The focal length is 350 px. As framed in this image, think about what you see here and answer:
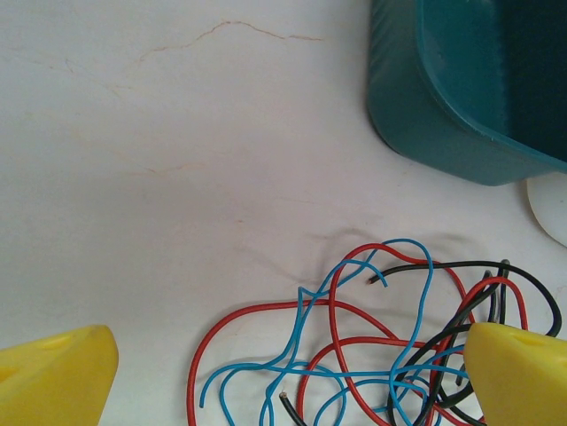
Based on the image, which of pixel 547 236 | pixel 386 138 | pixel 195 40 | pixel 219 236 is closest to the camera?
pixel 219 236

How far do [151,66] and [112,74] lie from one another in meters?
0.021

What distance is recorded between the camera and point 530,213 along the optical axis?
0.939ft

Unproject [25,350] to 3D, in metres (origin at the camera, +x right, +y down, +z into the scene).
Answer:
(-0.057, 0.030, 0.076)

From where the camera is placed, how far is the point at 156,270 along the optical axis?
166 mm

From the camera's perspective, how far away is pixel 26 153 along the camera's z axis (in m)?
0.157

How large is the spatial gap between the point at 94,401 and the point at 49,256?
90 millimetres

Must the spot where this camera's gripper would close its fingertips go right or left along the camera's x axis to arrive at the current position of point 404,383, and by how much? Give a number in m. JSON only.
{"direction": "right", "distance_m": 0.060}

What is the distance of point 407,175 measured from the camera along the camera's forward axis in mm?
244

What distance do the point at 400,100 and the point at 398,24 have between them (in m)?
0.047

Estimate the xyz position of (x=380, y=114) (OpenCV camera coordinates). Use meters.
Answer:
(0.063, -0.064, 0.227)

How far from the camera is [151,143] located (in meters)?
0.181

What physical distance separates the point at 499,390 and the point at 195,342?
4.99 inches

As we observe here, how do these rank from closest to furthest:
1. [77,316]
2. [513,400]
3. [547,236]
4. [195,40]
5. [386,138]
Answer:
[513,400] → [77,316] → [195,40] → [386,138] → [547,236]

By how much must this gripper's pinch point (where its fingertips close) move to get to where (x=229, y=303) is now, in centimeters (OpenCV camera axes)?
(-2.9, 1.1, 8.2)

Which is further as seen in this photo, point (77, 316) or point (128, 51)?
point (128, 51)

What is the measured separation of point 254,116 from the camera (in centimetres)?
20.9

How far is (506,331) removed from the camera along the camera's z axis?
82mm

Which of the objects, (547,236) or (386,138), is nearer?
(386,138)

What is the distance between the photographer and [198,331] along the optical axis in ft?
0.545

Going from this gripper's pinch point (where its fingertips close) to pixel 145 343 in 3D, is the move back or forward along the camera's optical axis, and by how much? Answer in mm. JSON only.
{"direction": "forward", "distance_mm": 63}

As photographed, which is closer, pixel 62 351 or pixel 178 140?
pixel 62 351

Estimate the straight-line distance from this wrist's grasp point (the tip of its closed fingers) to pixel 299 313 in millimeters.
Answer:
95

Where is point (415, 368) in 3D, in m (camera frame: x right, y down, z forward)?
(0.068, 0.081, 0.180)

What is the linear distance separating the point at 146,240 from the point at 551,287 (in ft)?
0.988

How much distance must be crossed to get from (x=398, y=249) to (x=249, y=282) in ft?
0.334

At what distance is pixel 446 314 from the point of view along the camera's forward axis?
22.6 centimetres
